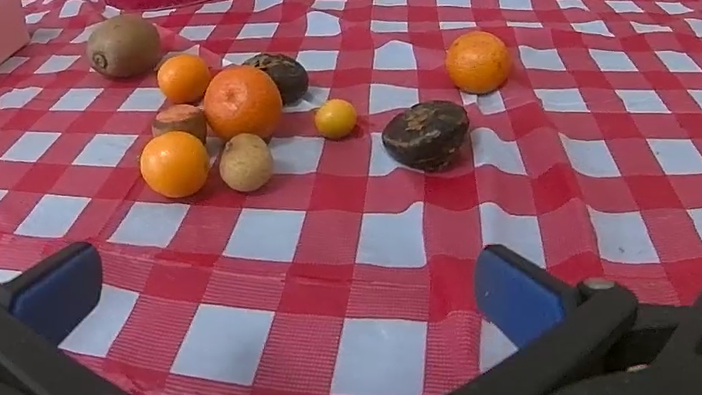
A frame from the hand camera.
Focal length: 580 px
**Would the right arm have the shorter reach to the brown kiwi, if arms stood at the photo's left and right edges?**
No.

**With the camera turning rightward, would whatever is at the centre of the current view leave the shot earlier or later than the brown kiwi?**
Later.

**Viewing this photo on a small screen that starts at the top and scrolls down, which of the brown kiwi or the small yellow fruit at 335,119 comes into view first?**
The brown kiwi.

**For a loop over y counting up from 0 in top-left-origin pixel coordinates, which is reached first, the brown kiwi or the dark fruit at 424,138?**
The brown kiwi.

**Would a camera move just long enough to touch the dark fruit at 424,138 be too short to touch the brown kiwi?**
Yes.

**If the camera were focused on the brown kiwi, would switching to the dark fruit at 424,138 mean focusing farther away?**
No.

